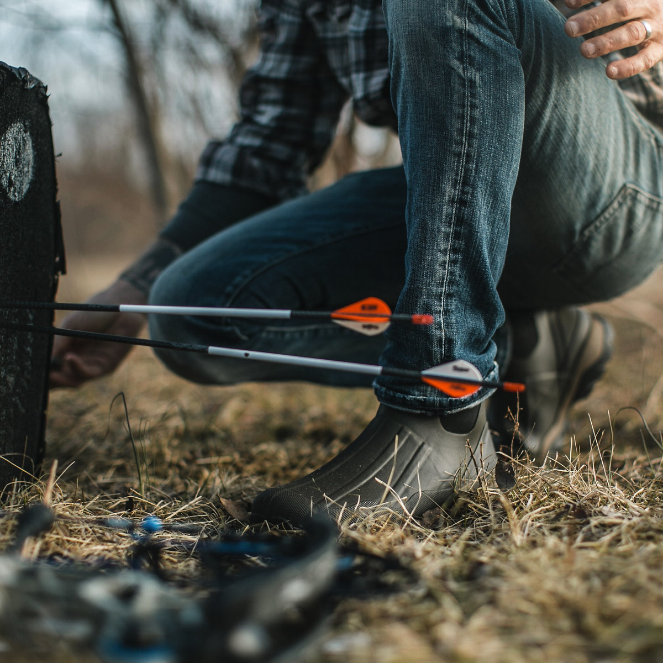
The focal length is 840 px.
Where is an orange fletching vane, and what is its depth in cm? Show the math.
Pixel: (363, 309)
Opposite edges: (331, 314), (390, 309)
Apparent size = sqrt((390 - 331)^2 + (314 - 309)^2) = 59 px
True size ≈ 5.3 cm
Depth = focal length * true size / apparent size = 840 * 5.3 / 59 = 75.5 cm
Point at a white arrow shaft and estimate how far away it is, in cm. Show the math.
Pixel: (296, 360)
Opposite edges: (208, 349), (381, 371)
Apparent size = sqrt((381 - 208)^2 + (371 - 349)^2) = 174 px
True size ≈ 15.0 cm
Depth = focal length * true size / apparent size = 840 * 15.0 / 174 = 72.4 cm
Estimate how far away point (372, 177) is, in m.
1.06
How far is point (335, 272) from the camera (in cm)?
101.8
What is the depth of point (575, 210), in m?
0.88
